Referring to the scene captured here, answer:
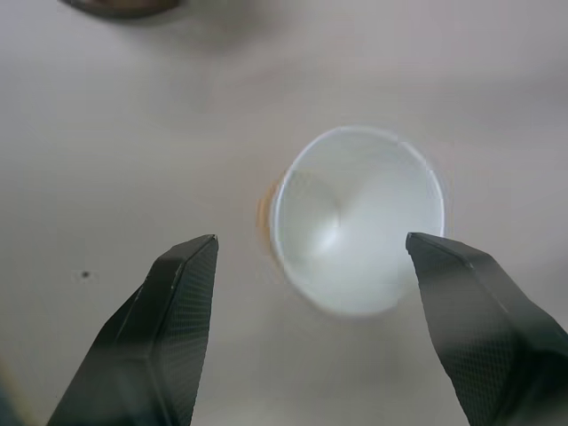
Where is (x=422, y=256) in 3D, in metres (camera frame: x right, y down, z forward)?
(0.039, 0.012, 0.095)

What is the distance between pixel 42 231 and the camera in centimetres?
17.9

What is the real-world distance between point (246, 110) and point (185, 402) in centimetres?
16.6

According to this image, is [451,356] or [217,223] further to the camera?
[217,223]

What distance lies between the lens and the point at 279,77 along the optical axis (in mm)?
209

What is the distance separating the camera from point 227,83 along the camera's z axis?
201 mm

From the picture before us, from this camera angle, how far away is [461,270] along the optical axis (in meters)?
0.08

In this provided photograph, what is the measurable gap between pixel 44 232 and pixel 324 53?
189 mm

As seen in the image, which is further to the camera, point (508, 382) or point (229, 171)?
point (229, 171)

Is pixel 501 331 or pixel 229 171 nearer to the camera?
pixel 501 331

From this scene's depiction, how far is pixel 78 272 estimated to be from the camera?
184 mm

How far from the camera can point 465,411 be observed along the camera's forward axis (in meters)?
0.07

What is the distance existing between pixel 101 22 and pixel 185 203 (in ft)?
0.34

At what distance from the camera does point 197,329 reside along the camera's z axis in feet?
0.26

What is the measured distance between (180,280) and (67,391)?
26mm

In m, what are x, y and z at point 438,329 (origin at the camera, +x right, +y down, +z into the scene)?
(0.038, 0.028, 0.084)

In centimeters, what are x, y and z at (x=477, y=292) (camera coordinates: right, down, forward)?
(4.0, 1.6, 7.0)

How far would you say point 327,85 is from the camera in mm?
216

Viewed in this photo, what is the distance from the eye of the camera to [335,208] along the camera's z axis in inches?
7.83

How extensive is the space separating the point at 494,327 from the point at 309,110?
0.564ft

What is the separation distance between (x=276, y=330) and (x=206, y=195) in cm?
8.6
